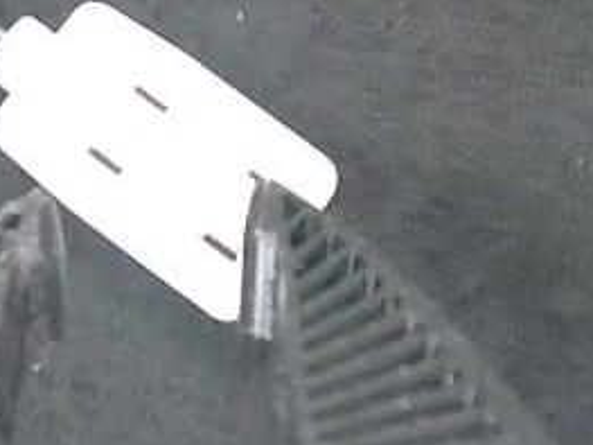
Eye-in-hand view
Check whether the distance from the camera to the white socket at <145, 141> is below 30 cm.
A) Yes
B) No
A) Yes

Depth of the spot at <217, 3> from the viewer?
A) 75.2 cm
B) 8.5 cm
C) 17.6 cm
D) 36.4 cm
C) 17.6 cm

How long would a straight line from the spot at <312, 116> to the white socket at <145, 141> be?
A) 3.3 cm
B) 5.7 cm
A) 3.3 cm

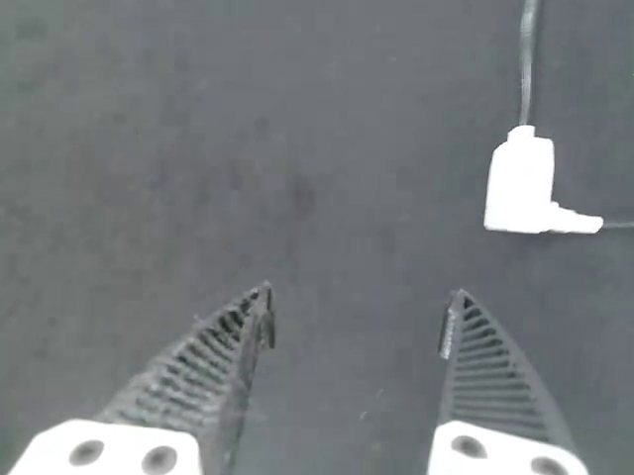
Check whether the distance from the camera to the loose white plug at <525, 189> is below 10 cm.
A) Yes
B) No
B) No

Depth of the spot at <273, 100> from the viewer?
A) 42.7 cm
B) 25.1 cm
B) 25.1 cm

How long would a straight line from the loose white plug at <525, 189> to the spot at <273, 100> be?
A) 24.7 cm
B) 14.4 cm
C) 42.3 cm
B) 14.4 cm

